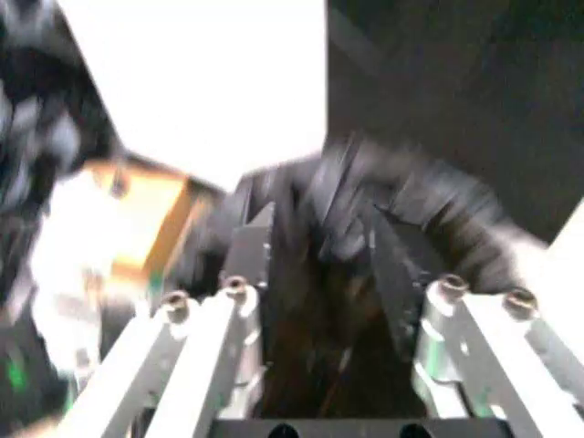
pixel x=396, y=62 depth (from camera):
340mm
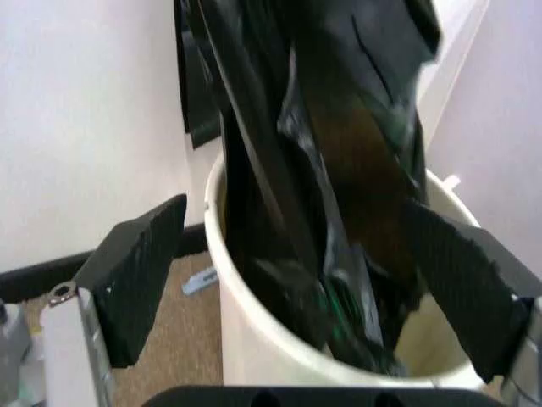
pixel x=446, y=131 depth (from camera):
688mm
